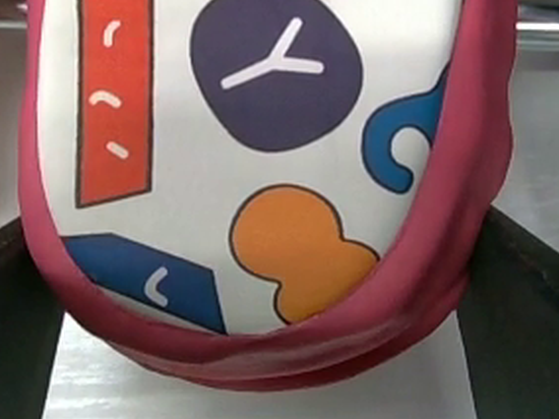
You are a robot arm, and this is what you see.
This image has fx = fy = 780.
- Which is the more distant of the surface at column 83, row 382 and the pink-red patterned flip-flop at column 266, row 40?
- The surface at column 83, row 382
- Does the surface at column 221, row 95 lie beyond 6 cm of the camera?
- Yes
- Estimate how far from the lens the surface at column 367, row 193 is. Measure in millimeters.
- 109 mm
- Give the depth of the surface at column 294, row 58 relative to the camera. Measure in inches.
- 4.4 in
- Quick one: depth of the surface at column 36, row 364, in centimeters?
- 12.8 cm
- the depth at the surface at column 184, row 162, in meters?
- 0.112 m
